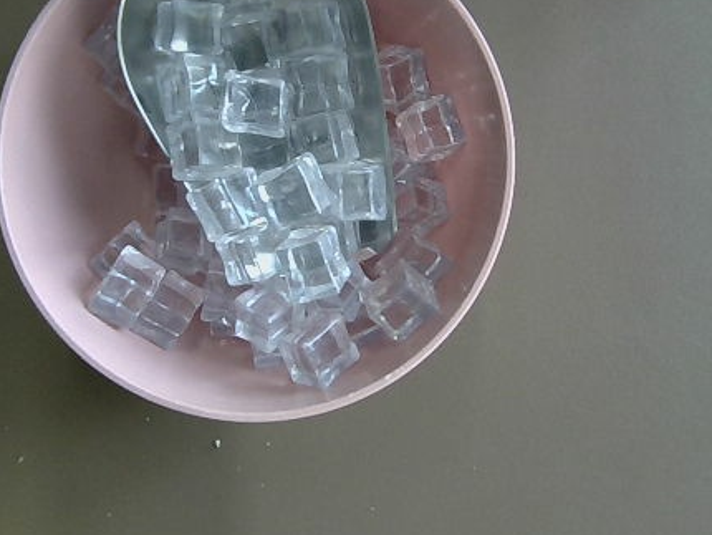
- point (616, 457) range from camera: 39.5 cm
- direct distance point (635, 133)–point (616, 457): 16.5 cm
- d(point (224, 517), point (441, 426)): 11.8 cm
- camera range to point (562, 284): 39.2 cm
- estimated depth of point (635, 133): 39.2 cm
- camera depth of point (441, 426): 39.2 cm
